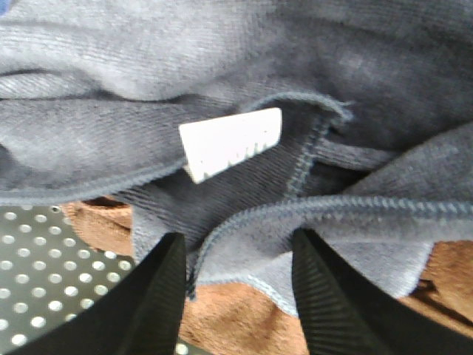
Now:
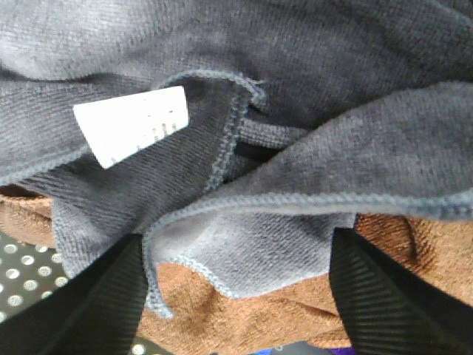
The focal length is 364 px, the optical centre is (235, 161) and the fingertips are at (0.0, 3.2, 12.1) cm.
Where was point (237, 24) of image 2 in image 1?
[322, 49]
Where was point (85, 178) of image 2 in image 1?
[168, 192]
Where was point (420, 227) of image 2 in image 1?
out of view
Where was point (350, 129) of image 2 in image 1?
[445, 157]
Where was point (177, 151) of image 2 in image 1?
[253, 168]
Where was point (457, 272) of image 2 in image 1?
out of view
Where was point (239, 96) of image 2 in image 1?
[321, 117]
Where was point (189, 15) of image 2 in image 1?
[278, 41]
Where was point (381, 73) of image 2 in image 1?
[469, 97]
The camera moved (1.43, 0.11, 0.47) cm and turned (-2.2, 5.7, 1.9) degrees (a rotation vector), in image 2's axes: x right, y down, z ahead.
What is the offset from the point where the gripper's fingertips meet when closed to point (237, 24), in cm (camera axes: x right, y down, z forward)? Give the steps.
Match in image 1: (322, 49)
Lens distortion: small
Corrected for the turn = (322, 49) rotated by (2.2, -5.7, -1.9) degrees = (281, 33)
Parallax in x = 281 − 237 = 44 px
Pixels from centre = 281 − 235 = 46 px
Depth = (focal length × move right − pixels from centre × move ahead) / parallax = (364 × 1.43 − 46 × 0.47) / 44 = (520.52 − 21.62) / 44 = 498.9 / 44 = 11.3 cm
Right of the camera = (x − centre x) × depth / focal length = (237 − 235) × 11.3 / 364 = 0.1 cm
Down from the camera = (y − centre y) × depth / focal length = (24 − 161) × 11.3 / 364 = -4.3 cm
From the fingertips = (right, down, depth) − fingertips = (0.1, -4.3, 11.3) − (0.0, 3.2, 12.1) = (0.1, -7.5, -0.8) cm
Between the fingers? no
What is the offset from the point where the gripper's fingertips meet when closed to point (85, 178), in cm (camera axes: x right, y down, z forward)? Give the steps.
Match in image 1: (168, 192)
Lens distortion: small
Corrected for the turn = (168, 192) rotated by (2.2, -5.7, -1.9) degrees = (131, 181)
Parallax in x = 131 − 85 = 46 px
Pixels from centre = 131 − 235 = -104 px
Depth = (focal length × move right − pixels from centre × move ahead) / parallax = (364 × 1.43 − (-104) × 0.47) / 46 = (520.52 − (-48.88)) / 46 = 569.4 / 46 = 12.4 cm
Right of the camera = (x − centre x) × depth / focal length = (85 − 235) × 12.4 / 364 = -5.1 cm
Down from the camera = (y − centre y) × depth / focal length = (178 − 161) × 12.4 / 364 = 0.6 cm
From the fingertips = (right, down, depth) − fingertips = (-5.1, 0.6, 12.4) − (0.0, 3.2, 12.1) = (-5.1, -2.6, 0.3) cm
Between the fingers? no
